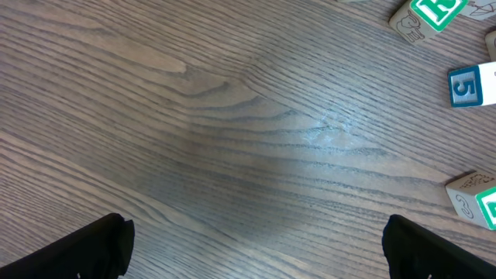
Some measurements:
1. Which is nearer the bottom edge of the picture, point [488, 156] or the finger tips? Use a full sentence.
The finger tips are nearer the bottom of the picture than point [488, 156].
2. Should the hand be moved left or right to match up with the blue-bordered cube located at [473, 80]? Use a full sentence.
For alignment with the blue-bordered cube located at [473, 80], the direction of travel is right.
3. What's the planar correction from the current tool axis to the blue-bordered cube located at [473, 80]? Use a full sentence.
The gripper should go 0.166 metres to the right and 0.031 metres up.
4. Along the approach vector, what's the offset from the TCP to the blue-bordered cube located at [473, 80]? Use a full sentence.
The along-axis distance from the fingertips to the blue-bordered cube located at [473, 80] works out to 0.114 metres.
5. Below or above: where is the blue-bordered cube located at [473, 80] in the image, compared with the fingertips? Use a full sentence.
The blue-bordered cube located at [473, 80] appears above the fingertips in the image.
